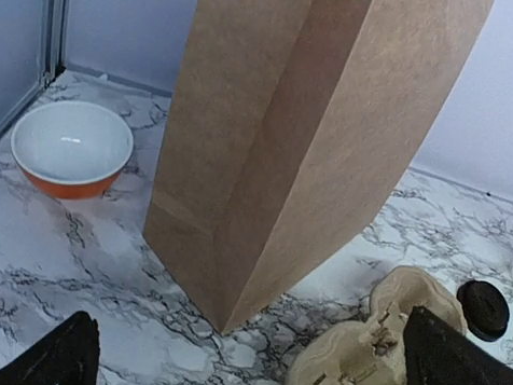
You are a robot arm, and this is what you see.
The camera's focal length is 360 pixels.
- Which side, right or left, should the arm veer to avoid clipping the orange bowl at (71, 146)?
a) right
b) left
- a
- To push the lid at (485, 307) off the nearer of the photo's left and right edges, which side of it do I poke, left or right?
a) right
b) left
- b
